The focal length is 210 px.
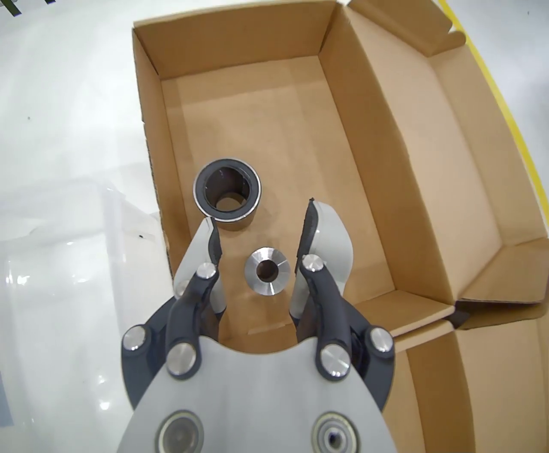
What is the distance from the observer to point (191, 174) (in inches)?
8.82

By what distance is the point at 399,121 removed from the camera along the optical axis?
0.587ft

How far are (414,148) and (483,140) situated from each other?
0.199 m

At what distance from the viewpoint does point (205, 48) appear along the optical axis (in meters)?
0.216

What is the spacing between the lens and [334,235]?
10.1cm

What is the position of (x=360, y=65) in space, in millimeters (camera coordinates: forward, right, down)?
(196, 93, -149)

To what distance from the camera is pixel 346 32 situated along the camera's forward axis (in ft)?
0.661

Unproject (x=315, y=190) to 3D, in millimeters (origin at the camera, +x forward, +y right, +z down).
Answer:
(230, 54, -29)

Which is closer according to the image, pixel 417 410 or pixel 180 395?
pixel 180 395

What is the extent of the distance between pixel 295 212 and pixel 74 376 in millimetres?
282

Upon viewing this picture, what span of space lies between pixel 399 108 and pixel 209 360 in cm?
23.7

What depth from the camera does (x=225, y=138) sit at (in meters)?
0.233

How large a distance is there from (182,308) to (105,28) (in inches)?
15.09

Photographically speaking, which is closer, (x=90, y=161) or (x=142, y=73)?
(x=142, y=73)

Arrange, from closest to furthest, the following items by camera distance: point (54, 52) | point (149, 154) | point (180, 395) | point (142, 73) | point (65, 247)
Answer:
1. point (180, 395)
2. point (149, 154)
3. point (142, 73)
4. point (65, 247)
5. point (54, 52)

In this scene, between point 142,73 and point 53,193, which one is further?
point 53,193

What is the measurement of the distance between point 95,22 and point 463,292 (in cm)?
52.8

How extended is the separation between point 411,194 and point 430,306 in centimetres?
9.7

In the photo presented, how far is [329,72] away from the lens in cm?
24.4

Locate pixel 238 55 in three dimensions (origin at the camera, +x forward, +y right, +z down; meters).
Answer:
(0.234, -0.034, -0.188)

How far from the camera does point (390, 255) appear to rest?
8.50 inches

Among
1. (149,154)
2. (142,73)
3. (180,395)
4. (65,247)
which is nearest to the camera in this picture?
(180,395)

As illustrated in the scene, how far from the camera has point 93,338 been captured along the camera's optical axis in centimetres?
19.4
